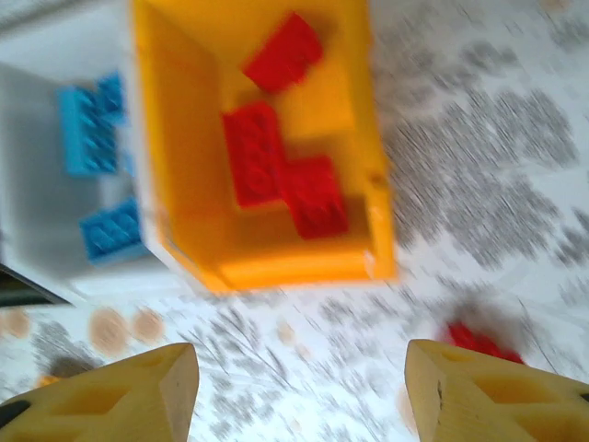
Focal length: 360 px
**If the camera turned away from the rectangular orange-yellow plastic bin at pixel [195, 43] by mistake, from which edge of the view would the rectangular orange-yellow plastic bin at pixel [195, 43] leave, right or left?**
left

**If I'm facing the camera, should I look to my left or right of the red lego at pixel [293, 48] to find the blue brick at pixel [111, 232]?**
right

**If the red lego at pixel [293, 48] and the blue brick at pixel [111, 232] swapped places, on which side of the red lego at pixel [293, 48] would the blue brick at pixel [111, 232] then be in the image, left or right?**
right

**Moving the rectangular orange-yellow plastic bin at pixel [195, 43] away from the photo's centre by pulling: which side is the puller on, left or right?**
left

